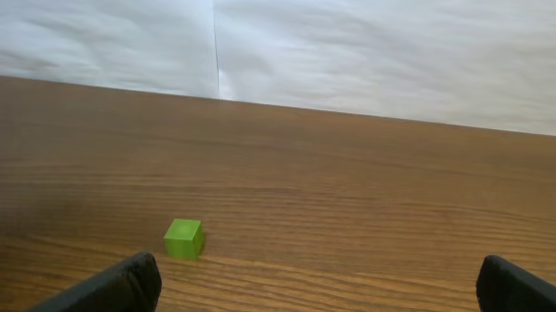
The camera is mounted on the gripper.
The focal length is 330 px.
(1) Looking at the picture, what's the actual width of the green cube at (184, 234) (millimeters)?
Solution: 35
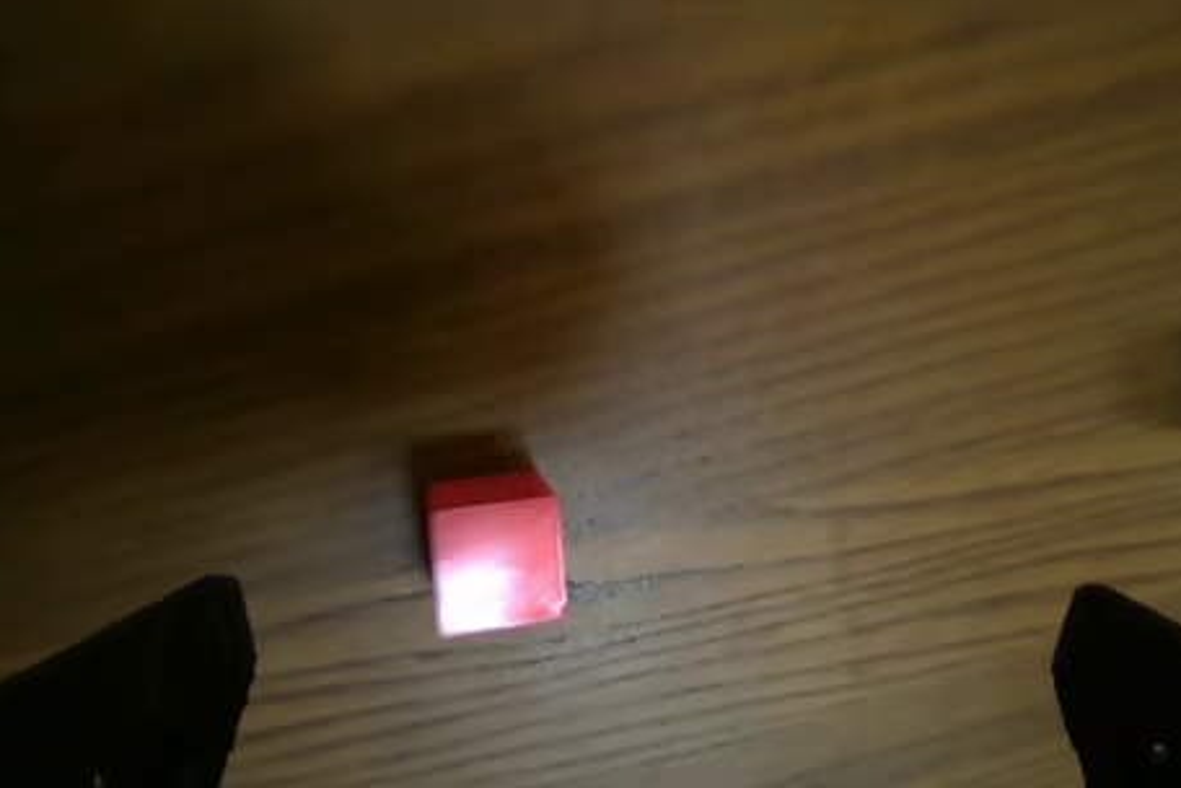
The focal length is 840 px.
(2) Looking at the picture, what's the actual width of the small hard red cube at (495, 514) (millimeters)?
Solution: 25
